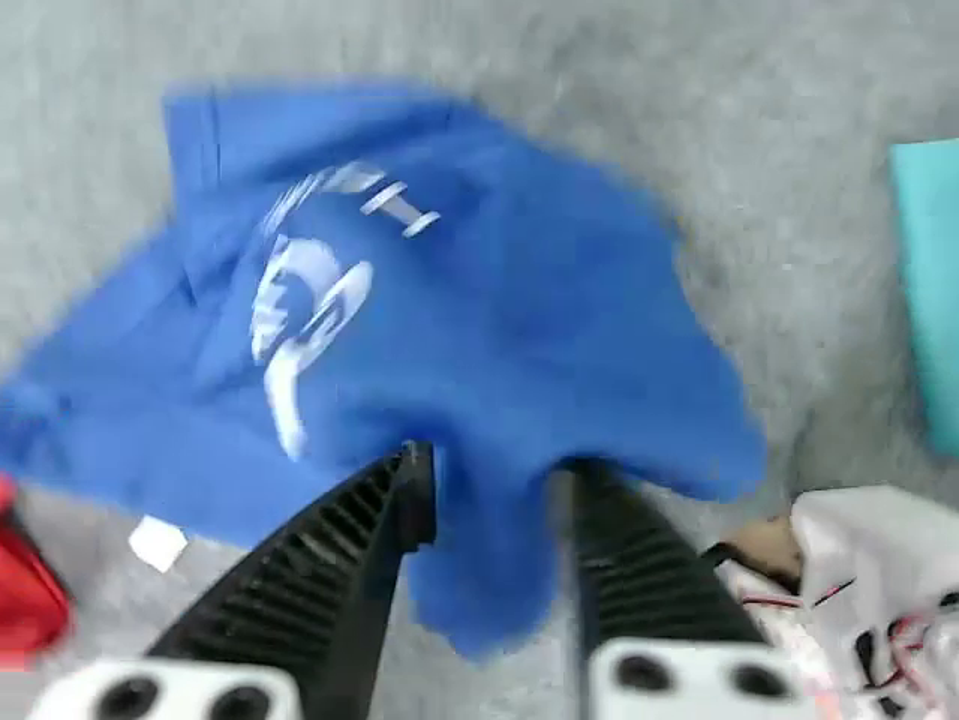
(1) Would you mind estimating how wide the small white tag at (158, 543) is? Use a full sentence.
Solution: Width-wise, the small white tag at (158, 543) comes in at 2.1 cm.
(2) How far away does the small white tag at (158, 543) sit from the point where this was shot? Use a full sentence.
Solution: From the viewpoint of this photo, the small white tag at (158, 543) is 27.9 cm away.
